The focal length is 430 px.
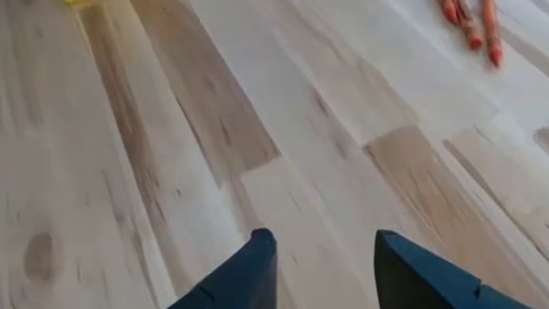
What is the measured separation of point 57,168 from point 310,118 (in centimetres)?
17.0

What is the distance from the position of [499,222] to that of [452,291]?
0.577 ft

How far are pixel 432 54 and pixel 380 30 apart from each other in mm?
44

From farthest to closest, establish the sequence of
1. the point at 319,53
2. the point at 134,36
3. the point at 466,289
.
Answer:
1. the point at 134,36
2. the point at 319,53
3. the point at 466,289

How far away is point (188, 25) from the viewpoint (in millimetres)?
352

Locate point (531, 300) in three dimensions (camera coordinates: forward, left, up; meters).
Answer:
(0.196, -0.124, -0.070)

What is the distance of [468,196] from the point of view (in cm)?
23.2

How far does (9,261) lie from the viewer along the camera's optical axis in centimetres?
24.9

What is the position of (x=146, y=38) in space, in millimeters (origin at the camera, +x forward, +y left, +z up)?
(350, 102, 92)

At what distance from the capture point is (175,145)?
28.2 cm

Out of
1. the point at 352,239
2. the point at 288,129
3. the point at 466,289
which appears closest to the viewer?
the point at 466,289

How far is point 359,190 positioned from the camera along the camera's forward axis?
0.244 metres

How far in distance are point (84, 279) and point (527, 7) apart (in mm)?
351

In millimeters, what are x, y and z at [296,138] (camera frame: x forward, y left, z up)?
(271, -14, 10)

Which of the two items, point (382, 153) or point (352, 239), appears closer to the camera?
point (352, 239)

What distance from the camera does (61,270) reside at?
0.241 meters

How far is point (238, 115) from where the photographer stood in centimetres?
29.0

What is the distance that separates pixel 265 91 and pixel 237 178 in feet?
0.235

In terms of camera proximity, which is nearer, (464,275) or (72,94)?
(464,275)

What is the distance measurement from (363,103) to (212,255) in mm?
137

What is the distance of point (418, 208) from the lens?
9.15 inches

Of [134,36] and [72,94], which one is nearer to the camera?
[72,94]

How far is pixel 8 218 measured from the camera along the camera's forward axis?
26.7 cm
